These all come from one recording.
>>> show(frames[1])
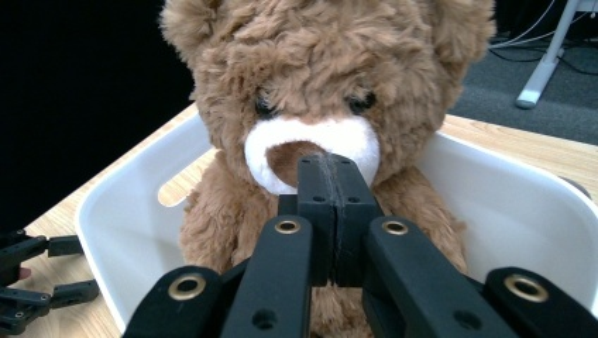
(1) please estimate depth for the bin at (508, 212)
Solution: Roughly 168 mm.
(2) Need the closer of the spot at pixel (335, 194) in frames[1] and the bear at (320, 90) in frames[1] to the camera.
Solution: The spot at pixel (335, 194) in frames[1].
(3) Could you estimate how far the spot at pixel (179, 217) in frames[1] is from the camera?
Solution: Roughly 275 mm.
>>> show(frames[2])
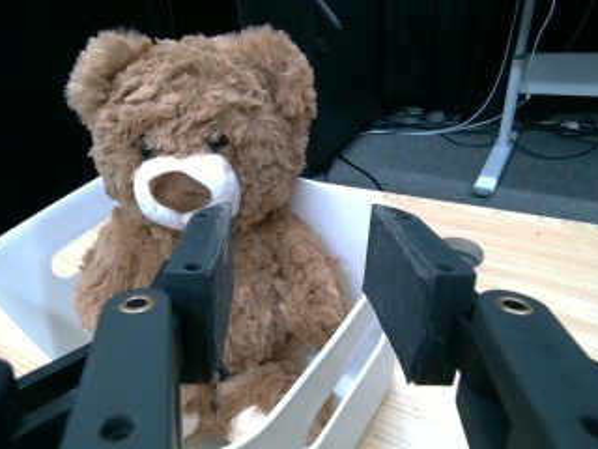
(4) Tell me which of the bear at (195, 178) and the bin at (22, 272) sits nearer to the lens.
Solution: The bear.
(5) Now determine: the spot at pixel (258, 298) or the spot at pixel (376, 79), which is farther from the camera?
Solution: The spot at pixel (376, 79).
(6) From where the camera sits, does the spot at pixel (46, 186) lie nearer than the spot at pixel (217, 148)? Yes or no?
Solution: No.
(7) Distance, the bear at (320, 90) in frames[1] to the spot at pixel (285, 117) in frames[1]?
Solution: Roughly 23 mm.
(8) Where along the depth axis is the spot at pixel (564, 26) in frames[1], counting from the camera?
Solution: Roughly 1282 mm.
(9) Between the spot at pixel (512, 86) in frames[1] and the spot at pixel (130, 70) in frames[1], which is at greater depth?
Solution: The spot at pixel (512, 86) in frames[1].
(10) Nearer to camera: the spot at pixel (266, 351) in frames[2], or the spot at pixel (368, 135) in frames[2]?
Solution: The spot at pixel (266, 351) in frames[2].
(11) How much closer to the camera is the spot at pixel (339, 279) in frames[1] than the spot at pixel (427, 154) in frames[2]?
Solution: 1755 mm.
